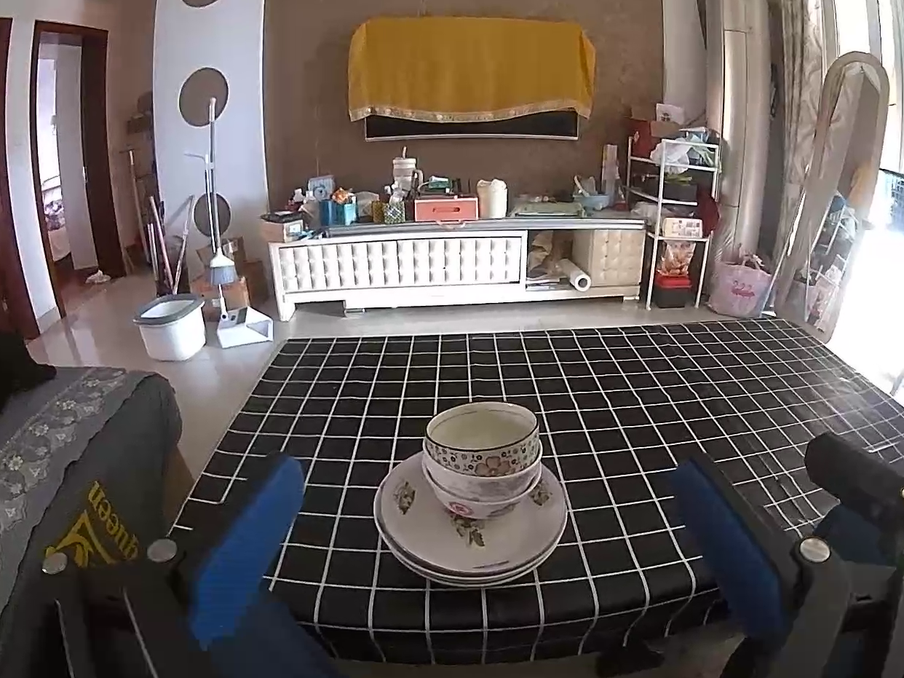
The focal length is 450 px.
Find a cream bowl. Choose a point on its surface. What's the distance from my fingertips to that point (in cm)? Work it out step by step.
Where the fingertips would meet: pixel (485, 439), depth ≈ 13.1 cm
Cream bowl: pixel (485, 438), depth ≈ 38.5 cm
Forward = object depth - fingertip depth = 38.5 - 13.1 = 25.4 cm
Right of the fingertips ≈ 0.0 cm
Down from the fingertips ≈ 6.7 cm
Distance = sqrt(forward^2 + right^2 + down^2) = sqrt(25.4^2 + 0.0^2 + 6.7^2) = 26.3 cm
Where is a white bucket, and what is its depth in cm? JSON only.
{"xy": [169, 323], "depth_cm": 146.7}
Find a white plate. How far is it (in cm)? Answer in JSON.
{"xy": [452, 547], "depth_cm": 38.1}
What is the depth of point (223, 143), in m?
1.892
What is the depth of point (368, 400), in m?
0.649
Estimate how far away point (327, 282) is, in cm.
192.9
